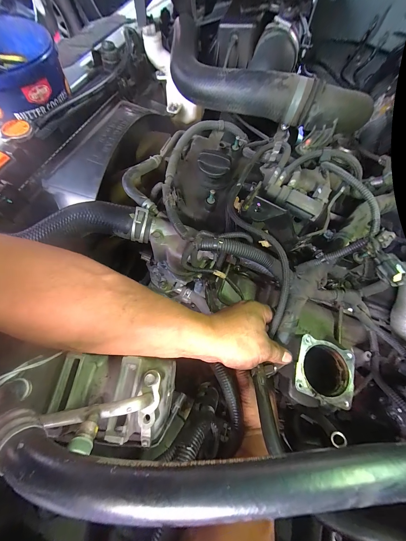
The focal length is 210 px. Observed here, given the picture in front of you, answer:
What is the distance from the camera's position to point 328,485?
0.324ft

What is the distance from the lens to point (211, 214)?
0.341 meters

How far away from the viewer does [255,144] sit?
1.346ft

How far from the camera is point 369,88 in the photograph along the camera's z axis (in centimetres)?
74.4

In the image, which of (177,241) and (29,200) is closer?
(177,241)

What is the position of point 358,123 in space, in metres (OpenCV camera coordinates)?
(0.265, -0.251, 0.352)

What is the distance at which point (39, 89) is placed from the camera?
1.124ft

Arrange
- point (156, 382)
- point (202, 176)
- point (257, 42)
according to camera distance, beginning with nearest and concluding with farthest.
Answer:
point (156, 382) < point (202, 176) < point (257, 42)

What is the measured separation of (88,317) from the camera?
19.2cm

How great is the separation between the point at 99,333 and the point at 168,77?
0.607m

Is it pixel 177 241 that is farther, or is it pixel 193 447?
pixel 177 241

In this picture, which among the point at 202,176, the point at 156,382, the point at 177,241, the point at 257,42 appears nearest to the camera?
the point at 156,382

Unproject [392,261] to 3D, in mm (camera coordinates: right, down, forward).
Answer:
(183, -8, 199)

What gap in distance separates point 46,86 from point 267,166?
396mm

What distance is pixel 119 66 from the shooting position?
1.516 feet

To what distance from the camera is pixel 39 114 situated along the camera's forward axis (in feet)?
1.203

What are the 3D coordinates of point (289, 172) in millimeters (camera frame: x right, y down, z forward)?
(129, -145, 307)

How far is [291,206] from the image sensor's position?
0.300 meters

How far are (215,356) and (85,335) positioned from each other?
135 mm

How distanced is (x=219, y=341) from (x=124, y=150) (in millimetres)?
467

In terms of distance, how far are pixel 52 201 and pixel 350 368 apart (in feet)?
1.815

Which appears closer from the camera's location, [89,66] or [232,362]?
[232,362]

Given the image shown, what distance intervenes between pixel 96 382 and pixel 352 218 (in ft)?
1.312
